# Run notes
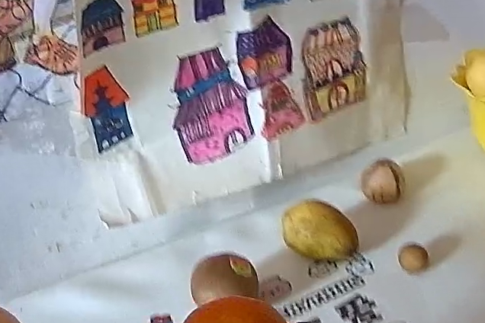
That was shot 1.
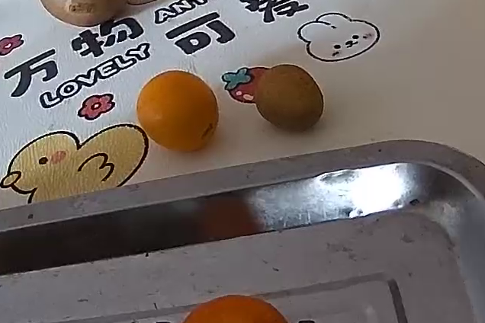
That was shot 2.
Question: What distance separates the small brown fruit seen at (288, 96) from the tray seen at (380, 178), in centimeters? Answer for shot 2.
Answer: Somewhere around 6.2 cm.

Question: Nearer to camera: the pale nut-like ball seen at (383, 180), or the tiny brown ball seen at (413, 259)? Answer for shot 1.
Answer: That's the tiny brown ball.

